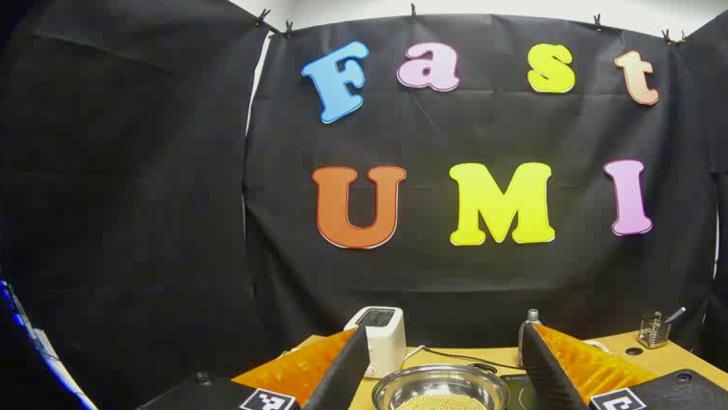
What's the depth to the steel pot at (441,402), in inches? Close to 19.9 in.
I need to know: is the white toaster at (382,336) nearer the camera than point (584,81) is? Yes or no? Yes
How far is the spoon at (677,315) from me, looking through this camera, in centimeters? It's 39.7 cm away.
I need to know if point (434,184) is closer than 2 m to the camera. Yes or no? Yes
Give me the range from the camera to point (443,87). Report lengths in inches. The camera is 37.8 in from point (443,87).
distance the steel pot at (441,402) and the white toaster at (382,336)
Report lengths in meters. I get 0.213 m.
